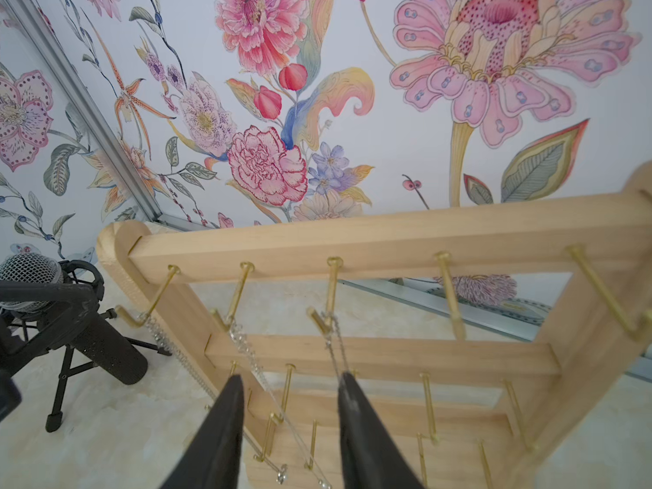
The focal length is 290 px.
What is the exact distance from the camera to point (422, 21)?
9.20 inches

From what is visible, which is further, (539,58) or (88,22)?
(88,22)

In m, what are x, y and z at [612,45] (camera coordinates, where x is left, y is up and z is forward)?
(-0.184, 0.121, 0.208)

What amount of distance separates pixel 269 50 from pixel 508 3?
0.212 m

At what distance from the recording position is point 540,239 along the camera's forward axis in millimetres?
106

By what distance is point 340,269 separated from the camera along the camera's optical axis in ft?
0.404

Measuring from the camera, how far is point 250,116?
0.373 meters

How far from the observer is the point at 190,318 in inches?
6.93

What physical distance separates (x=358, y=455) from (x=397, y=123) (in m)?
0.280

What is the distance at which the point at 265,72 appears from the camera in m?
0.320

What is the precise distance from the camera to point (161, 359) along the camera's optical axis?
40.9 centimetres

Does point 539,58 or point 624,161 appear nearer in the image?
point 539,58

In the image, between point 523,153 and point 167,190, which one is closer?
point 523,153

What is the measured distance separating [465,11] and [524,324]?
323 mm

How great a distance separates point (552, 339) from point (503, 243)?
0.300ft

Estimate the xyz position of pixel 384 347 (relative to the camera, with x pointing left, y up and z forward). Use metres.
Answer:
(-0.033, -0.056, 0.180)

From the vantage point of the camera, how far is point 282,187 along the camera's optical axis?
16.95 inches

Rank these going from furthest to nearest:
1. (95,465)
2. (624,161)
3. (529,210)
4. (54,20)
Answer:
1. (54,20)
2. (95,465)
3. (624,161)
4. (529,210)

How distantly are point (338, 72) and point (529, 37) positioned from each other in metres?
0.150

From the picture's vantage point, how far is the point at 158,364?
0.404m

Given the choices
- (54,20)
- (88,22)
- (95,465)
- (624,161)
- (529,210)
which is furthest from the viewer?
(54,20)

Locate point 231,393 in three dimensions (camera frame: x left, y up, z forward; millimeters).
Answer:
(28, -40, 83)

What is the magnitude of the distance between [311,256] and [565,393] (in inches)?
5.67
